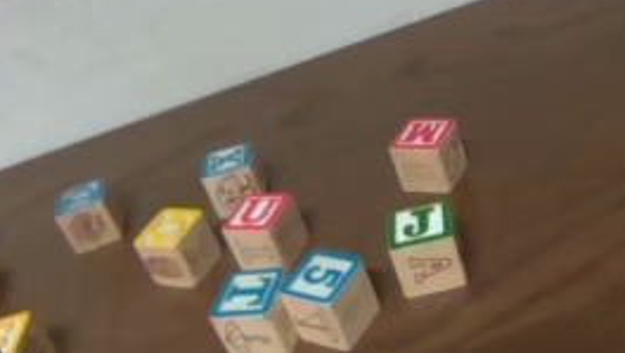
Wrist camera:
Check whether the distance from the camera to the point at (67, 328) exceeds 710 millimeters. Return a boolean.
False
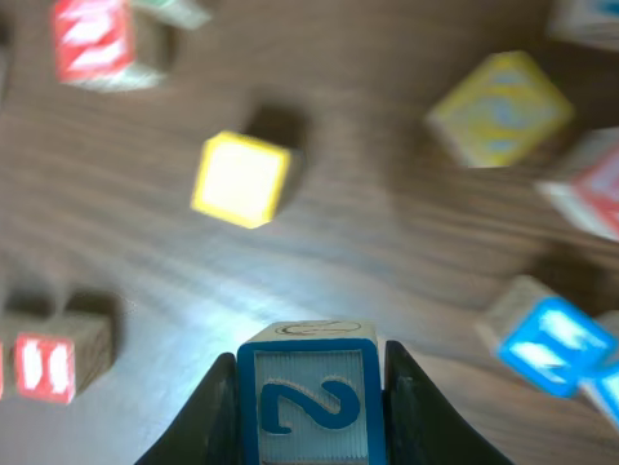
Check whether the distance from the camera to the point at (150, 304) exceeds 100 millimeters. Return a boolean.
True
